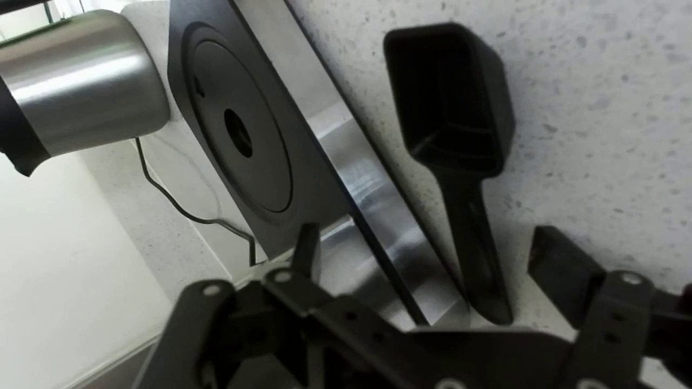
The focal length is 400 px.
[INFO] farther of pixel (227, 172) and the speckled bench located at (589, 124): Pixel (227, 172)
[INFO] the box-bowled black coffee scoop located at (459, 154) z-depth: 15.5 cm
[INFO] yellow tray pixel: Yellow tray not found
